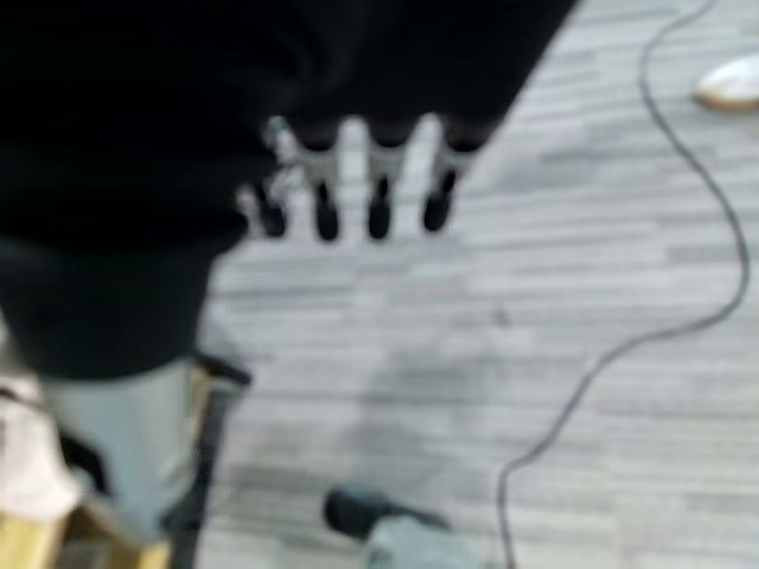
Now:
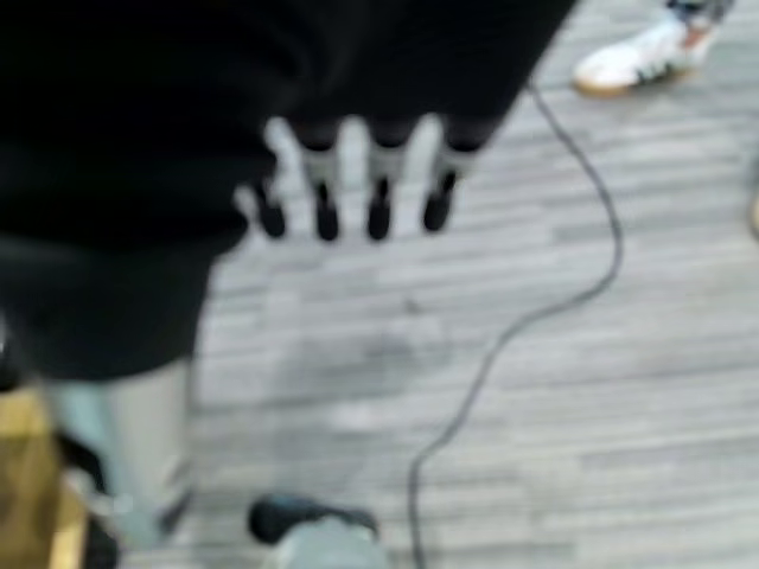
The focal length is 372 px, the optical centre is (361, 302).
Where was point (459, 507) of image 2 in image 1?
[543, 530]
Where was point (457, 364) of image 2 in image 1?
[549, 381]
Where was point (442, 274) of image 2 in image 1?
[538, 287]
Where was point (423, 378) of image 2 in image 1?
[511, 392]
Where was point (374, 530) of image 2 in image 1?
[450, 538]
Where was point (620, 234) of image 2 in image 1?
[748, 258]
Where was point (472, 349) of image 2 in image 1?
[568, 367]
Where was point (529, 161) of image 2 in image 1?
[643, 175]
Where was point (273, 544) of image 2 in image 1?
[348, 534]
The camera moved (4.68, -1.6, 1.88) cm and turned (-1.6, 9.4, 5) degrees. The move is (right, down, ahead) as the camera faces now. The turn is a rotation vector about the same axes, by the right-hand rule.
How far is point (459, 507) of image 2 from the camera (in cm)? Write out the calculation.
Match in image 1: (543, 530)
Lens distortion: small
Corrected for the turn = (543, 530) rotated by (1.6, -9.4, -5) degrees = (487, 489)
Parallax in x = 487 - 459 = 28 px
Pixels from centre = 487 - 361 = 126 px
Depth = (focal length · move right - pixels from centre · move ahead) / parallax = (372 · 4.68 - 126 · 1.88) / 28 = (1740.96 - 236.88) / 28 = 1504.08 / 28 = 53.7 cm
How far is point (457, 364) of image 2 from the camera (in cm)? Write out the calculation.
Match in image 1: (549, 381)
Lens distortion: small
Corrected for the turn = (549, 381) rotated by (1.6, -9.4, -5) degrees = (482, 352)
Parallax in x = 482 - 457 = 25 px
Pixels from centre = 482 - 361 = 121 px
Depth = (focal length · move right - pixels from centre · move ahead) / parallax = (372 · 4.68 - 121 · 1.88) / 25 = (1740.96 - 227.48) / 25 = 1513.48 / 25 = 60.5 cm
